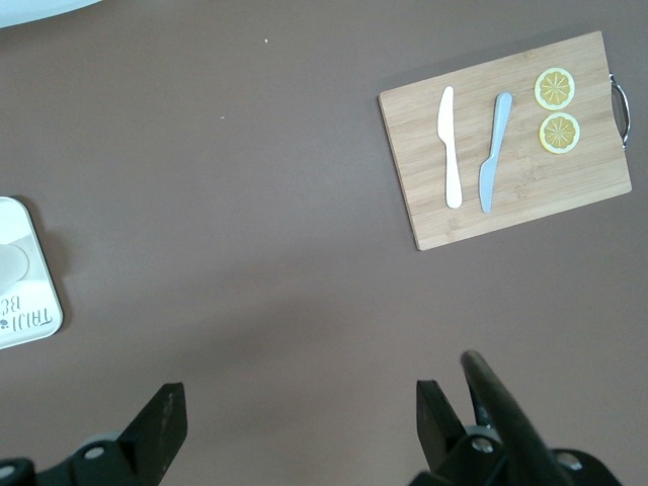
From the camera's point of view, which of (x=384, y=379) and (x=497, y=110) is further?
(x=384, y=379)

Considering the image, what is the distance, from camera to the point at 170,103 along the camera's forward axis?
1.873 ft

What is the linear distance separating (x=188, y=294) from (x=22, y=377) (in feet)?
0.976

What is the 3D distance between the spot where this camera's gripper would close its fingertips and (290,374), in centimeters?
47.4

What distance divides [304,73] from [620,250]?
55.0 centimetres

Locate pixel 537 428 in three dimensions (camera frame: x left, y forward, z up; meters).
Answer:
(-0.339, 0.625, -0.297)

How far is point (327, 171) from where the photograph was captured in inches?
22.94

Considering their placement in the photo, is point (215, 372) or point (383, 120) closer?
point (383, 120)

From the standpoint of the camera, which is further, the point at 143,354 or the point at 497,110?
the point at 143,354

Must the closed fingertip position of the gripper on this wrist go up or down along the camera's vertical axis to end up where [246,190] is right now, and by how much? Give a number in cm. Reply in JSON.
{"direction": "up", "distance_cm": 14.0}

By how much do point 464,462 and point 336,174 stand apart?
51.1cm

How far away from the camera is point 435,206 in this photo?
576 millimetres

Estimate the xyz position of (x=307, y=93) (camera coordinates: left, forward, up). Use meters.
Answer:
(0.028, 0.571, 0.221)

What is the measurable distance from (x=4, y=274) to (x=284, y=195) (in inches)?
17.07

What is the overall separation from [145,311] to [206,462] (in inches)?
10.37

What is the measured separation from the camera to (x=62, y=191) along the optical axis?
582mm

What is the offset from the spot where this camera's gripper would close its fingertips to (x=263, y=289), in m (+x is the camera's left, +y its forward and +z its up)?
(0.085, 0.436, -0.008)

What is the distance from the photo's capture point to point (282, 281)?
59.9 centimetres

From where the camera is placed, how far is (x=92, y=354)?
1.994 ft

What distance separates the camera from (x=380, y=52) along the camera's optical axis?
22.28 inches

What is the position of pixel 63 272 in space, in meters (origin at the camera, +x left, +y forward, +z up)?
(0.403, 0.595, -0.043)

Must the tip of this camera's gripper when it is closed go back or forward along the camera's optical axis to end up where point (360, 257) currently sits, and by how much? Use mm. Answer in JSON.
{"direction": "forward", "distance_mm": 432}

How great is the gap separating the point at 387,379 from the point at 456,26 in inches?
21.20

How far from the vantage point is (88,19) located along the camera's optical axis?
55.8cm

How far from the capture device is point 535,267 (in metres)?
0.600
